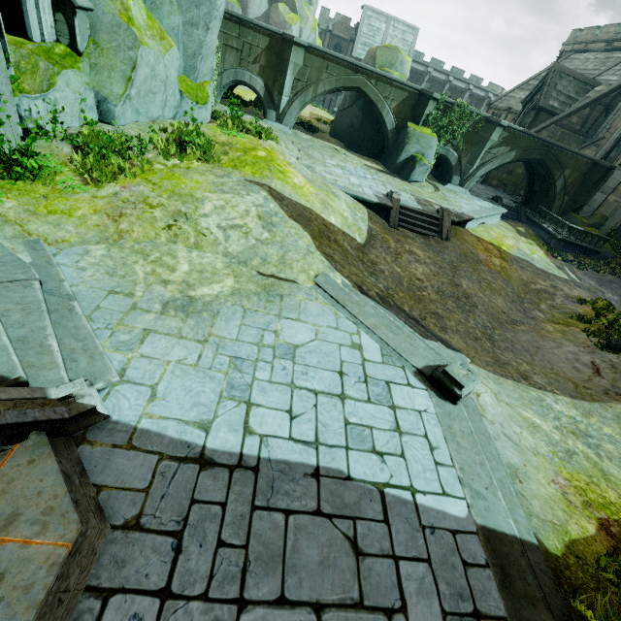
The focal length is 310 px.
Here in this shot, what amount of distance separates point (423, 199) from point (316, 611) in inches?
761

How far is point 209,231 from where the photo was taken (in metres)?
7.73

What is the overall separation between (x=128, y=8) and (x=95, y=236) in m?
7.18

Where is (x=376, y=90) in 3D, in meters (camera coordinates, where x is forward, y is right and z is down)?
(20.33, 4.35, -14.39)

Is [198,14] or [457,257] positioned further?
[457,257]

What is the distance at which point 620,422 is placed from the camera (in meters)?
7.91

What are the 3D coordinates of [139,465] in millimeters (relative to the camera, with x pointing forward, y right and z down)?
(3646, -2011, 1818)

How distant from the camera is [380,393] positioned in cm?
566

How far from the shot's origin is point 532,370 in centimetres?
966

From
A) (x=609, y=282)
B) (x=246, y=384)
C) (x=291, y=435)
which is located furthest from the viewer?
(x=609, y=282)

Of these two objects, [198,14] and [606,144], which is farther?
[606,144]

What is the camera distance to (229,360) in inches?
204

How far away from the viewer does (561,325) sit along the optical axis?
13.5 m

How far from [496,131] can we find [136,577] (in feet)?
91.4

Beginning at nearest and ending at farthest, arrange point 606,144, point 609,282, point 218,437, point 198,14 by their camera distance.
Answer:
point 218,437
point 198,14
point 609,282
point 606,144

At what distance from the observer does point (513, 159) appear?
22.8 meters

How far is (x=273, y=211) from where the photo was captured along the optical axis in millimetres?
8906

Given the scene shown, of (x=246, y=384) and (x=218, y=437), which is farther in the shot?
(x=246, y=384)

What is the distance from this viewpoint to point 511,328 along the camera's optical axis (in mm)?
12102

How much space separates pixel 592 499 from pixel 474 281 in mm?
9471

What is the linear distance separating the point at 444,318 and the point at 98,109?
12.4 metres

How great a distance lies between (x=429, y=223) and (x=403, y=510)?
1502cm

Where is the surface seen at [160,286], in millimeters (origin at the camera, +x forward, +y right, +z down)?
(6035, -2914, -462)
